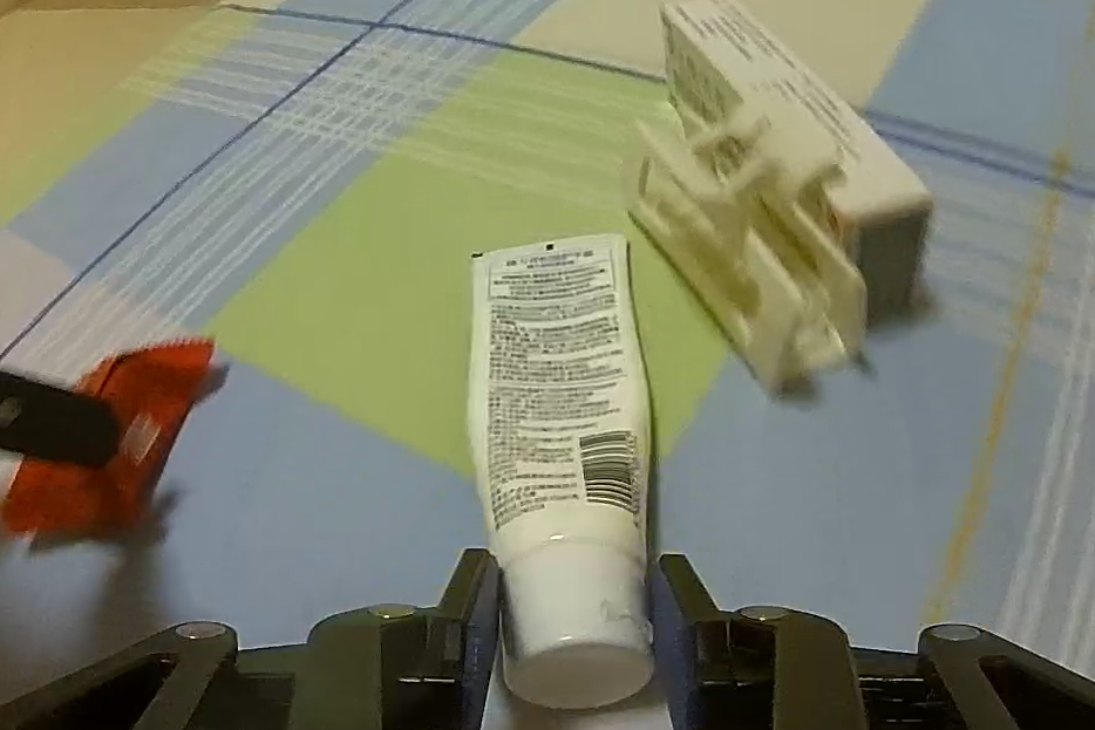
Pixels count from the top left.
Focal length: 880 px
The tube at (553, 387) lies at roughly 170 millimeters from the camera.
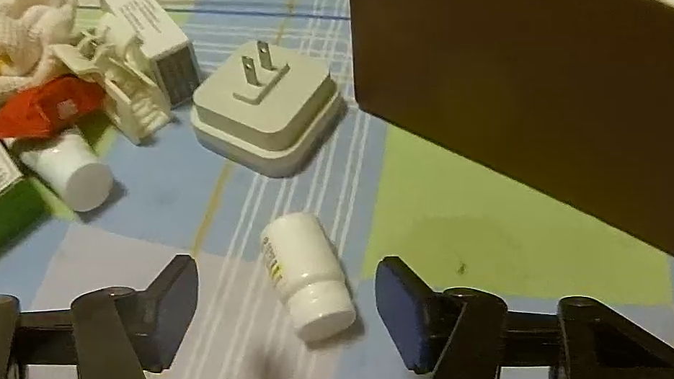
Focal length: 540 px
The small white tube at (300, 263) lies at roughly 203 millimeters from the camera.
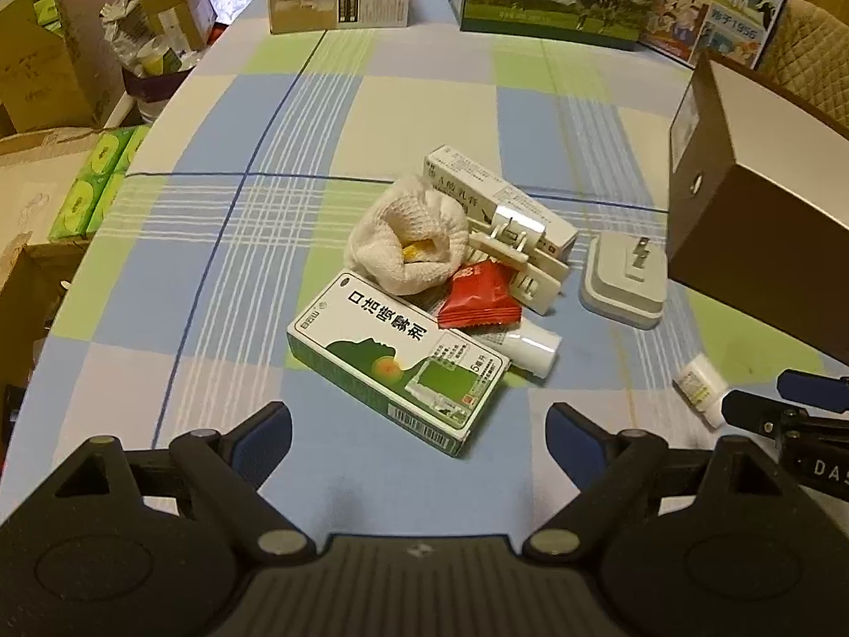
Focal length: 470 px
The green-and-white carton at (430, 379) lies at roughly 242 millimeters from the camera.
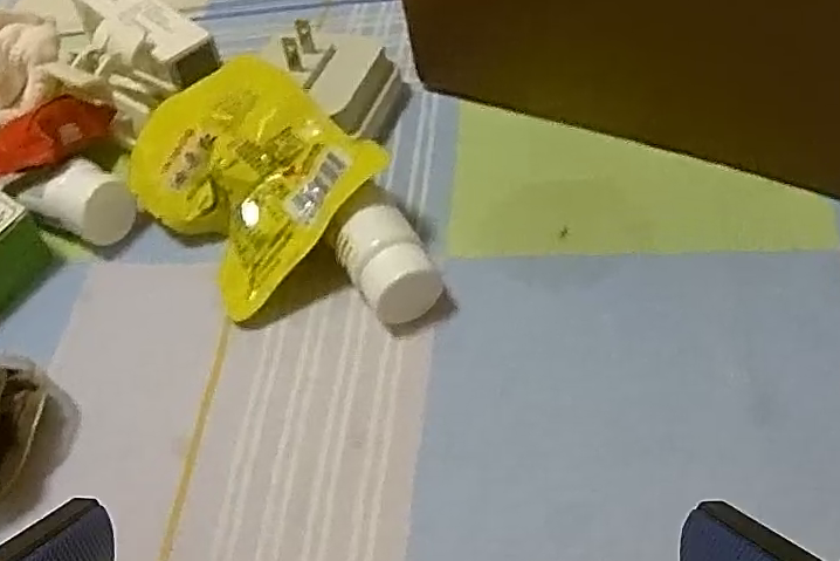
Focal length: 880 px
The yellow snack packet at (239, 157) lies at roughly 323 millimeters from the camera.
